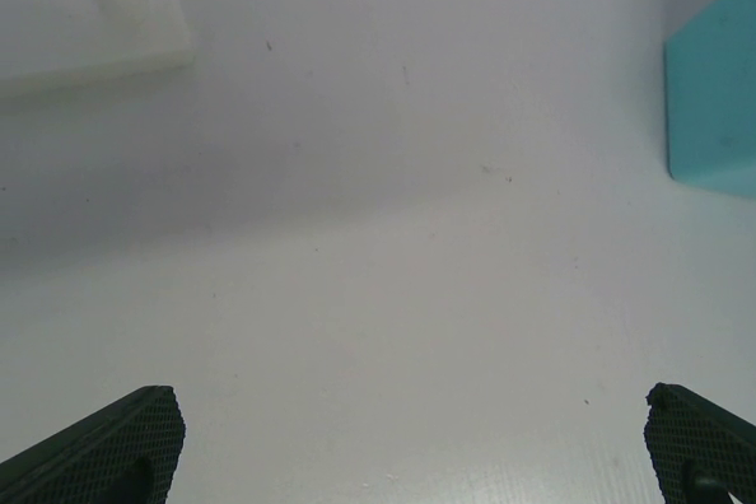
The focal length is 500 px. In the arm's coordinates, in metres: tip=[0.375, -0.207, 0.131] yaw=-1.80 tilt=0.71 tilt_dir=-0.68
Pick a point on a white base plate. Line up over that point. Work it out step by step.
White base plate: at (60, 41)
Where the gripper would land: (308, 373)
Error right in the image: about -0.097 m
Error up in the image: about 0.124 m
Image right, in the arm's axes = (cos(yaw), sin(yaw)) = (cos(-1.80), sin(-1.80)) = (-0.227, -0.974)
Image up, in the arm's axes = (-sin(yaw), cos(yaw)) = (0.974, -0.227)
Move = error right * image right + error up * image up = -0.097 * (-0.227, -0.974) + 0.124 * (0.974, -0.227) = (0.143, 0.066) m
Goal = tip + move = (0.375, -0.207) + (0.143, 0.066) = (0.518, -0.141) m
Distance to move = sqrt(0.143^2 + 0.066^2) = 0.157 m
Lined up before moving (within 0.02 m)? 0.157 >= 0.02, so no
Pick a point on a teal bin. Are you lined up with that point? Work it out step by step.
Teal bin: at (740, 64)
Where the gripper would land: (308, 373)
Error right in the image: about 0.205 m
Error up in the image: about 0.147 m
Image right, in the arm's axes = (cos(yaw), sin(yaw)) = (cos(-1.80), sin(-1.80)) = (-0.227, -0.974)
Image up, in the arm's axes = (-sin(yaw), cos(yaw)) = (0.974, -0.227)
Move = error right * image right + error up * image up = 0.205 * (-0.227, -0.974) + 0.147 * (0.974, -0.227) = (0.097, -0.233) m
Goal = tip + move = (0.375, -0.207) + (0.097, -0.233) = (0.472, -0.440) m
Distance to move = sqrt(0.097^2 + (-0.233)^2) = 0.252 m
Lined up (within 0.02 m)? 0.252 >= 0.02, so no
